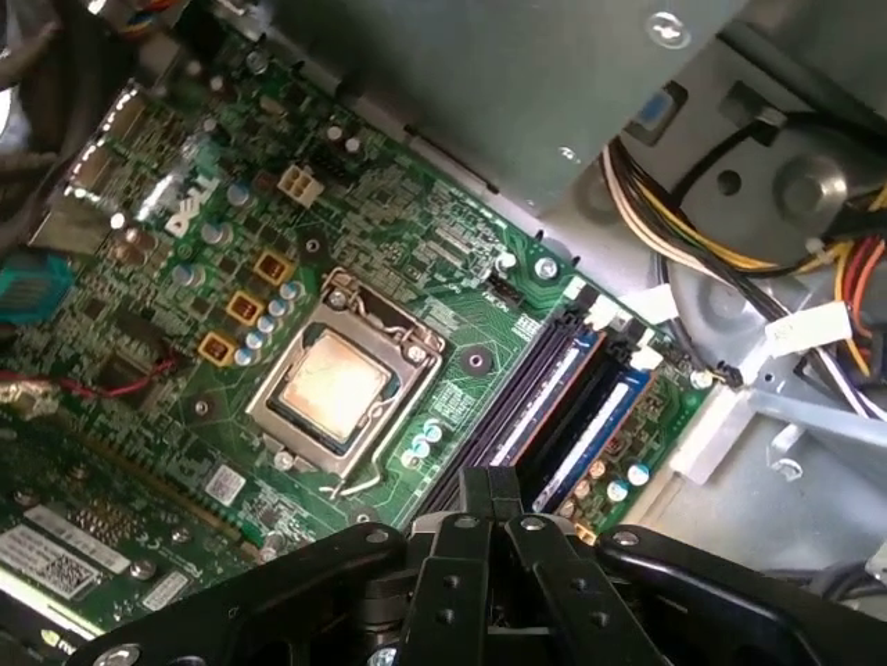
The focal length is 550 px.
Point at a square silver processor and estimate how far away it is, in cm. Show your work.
Pixel: (337, 396)
Opposite edges: (297, 455), (395, 306)
Size in pixels = sqrt((395 - 297)**2 + (455 - 306)**2) = 178 px
Physical size ~ 6.7 cm
Distance = focal length * physical size / size in pixels = 550 * 6.7 / 178 = 20.7 cm
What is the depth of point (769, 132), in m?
0.211
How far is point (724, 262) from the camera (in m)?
0.202
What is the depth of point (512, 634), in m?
0.084
